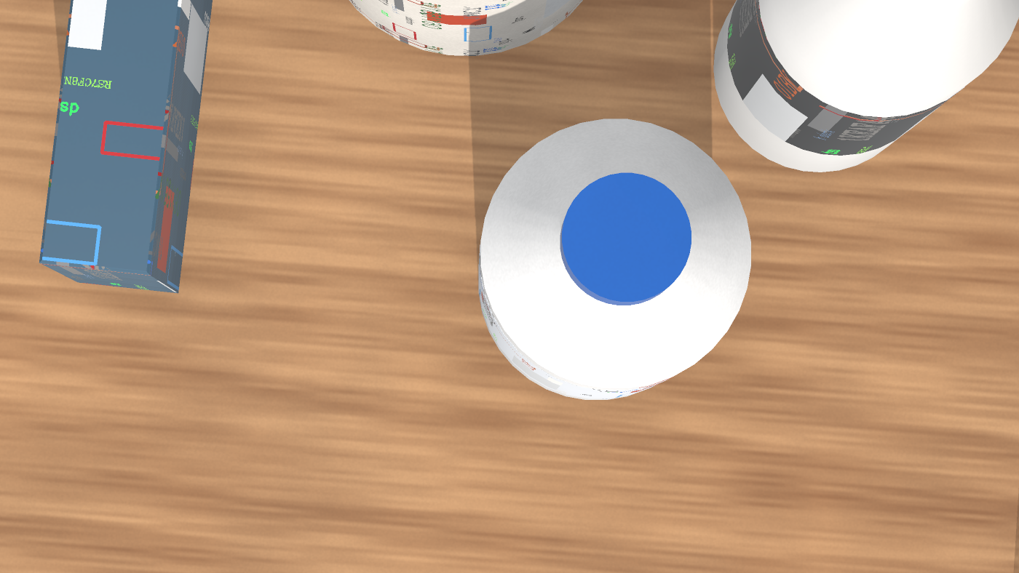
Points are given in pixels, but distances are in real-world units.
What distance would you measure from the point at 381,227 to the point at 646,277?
158 millimetres

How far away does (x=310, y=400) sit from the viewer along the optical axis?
2.438 feet

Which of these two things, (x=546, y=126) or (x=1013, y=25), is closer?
(x=1013, y=25)

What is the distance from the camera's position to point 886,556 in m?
0.74

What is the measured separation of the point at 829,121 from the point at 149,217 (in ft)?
0.57

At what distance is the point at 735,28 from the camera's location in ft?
2.27

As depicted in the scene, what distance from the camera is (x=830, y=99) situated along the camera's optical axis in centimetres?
62.9

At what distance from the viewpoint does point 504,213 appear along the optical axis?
2.109 feet

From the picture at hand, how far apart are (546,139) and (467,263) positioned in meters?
0.10

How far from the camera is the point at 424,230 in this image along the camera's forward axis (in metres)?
0.75

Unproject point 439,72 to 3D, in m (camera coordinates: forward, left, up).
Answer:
(0.750, 0.020, 0.061)

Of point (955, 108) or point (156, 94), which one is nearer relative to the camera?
point (156, 94)

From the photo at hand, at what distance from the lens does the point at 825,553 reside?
0.74 meters

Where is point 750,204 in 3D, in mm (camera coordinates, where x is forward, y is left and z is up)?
(749, -69, 23)

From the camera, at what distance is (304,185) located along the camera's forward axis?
0.75 m

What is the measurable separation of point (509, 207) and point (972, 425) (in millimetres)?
177

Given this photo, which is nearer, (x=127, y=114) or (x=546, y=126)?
(x=127, y=114)

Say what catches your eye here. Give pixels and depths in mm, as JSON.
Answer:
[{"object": "bottle", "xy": [611, 259], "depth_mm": 605}]
